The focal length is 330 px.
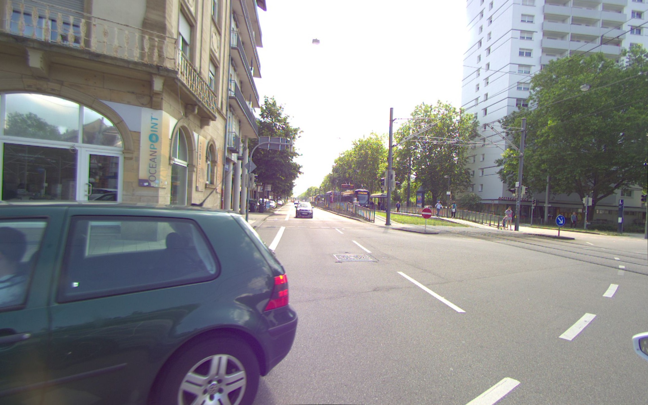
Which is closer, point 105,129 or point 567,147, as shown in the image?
point 105,129

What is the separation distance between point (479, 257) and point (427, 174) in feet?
180

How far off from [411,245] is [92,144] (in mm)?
10303

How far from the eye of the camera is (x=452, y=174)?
2497 inches

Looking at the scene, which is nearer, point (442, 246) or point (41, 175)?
point (442, 246)

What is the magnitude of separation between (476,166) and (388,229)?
2114 inches

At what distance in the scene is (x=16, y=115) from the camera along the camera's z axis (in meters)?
8.45

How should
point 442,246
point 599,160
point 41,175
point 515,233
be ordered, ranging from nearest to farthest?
point 442,246
point 41,175
point 515,233
point 599,160

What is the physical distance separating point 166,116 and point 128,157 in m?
1.76

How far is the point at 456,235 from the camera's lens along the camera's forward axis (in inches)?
632

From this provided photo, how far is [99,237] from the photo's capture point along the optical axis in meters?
2.07

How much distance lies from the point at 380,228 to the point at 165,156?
11.9 meters

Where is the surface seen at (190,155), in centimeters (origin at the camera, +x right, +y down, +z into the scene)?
(-535, -189, 1307)

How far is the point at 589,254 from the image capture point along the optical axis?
10.7 metres

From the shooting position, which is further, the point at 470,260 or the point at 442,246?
the point at 442,246

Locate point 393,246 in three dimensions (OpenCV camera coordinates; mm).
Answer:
(2303, 1390, 11515)

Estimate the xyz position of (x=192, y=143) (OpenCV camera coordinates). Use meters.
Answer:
(-5.29, -2.33, 13.13)

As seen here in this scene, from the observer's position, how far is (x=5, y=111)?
8.37 metres

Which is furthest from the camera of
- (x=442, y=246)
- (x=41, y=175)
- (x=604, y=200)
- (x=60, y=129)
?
(x=604, y=200)

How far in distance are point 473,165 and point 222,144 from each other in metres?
58.6

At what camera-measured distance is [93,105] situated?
9.08 meters

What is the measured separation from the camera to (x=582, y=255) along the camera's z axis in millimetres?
10600

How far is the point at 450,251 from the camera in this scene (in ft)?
35.6
